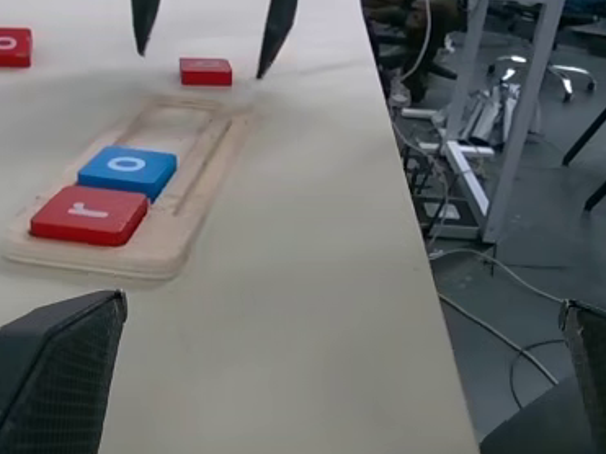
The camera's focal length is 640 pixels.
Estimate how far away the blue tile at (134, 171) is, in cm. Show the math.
Actual size ≈ 3.2 cm
Edge pixels: (87, 164), (169, 177)
Size in pixels = √((169 − 87)² + (177 − 164)²) = 83 px
Distance from the camera = focal length × actual size / size in pixels = 640 × 3.2 / 83 = 24.7 cm
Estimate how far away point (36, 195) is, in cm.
24.3
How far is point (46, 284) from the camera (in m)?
0.19
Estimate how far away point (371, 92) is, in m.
0.39
